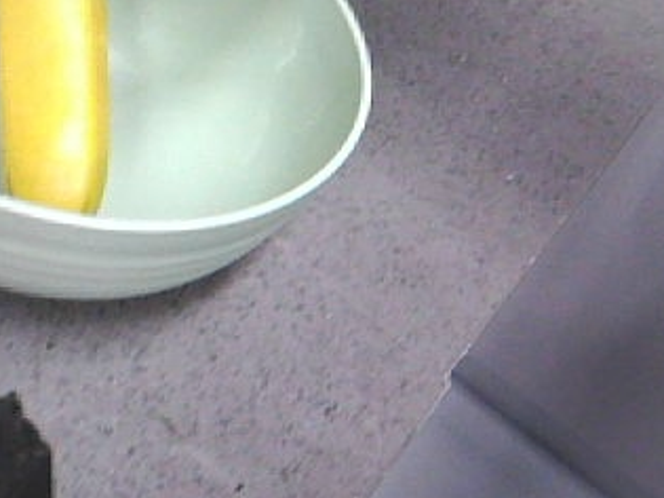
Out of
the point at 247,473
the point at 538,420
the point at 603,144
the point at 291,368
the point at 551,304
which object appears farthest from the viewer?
the point at 538,420

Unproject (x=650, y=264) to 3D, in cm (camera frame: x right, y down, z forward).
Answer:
(37.8, 1.9, 120.4)

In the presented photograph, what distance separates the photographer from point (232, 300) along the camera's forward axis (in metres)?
0.414

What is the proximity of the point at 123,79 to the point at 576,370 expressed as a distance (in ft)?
3.424

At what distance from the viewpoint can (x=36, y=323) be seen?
37.8 centimetres

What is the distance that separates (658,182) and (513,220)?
68.6cm

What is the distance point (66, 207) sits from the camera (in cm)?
37.2

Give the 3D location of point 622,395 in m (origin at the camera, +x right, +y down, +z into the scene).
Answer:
(0.387, 0.195, 1.350)

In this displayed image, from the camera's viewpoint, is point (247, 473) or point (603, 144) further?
point (603, 144)

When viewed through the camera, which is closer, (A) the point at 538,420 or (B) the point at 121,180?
(B) the point at 121,180

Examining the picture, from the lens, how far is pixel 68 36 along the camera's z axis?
15.09 inches

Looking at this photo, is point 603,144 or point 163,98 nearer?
point 163,98

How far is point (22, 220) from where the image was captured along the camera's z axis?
11.46 inches

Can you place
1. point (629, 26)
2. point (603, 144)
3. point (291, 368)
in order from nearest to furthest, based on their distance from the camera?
point (291, 368)
point (603, 144)
point (629, 26)

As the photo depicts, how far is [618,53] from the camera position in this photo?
0.633 metres

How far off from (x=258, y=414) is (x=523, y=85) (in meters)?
0.279

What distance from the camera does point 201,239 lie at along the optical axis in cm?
31.5

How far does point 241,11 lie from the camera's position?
430mm

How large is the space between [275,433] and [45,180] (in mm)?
121

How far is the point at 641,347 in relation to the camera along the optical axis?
4.210 feet

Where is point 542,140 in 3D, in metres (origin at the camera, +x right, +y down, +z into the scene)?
(0.114, -0.059, 0.552)

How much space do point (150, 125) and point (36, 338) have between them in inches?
4.22

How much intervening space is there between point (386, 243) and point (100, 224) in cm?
19.1
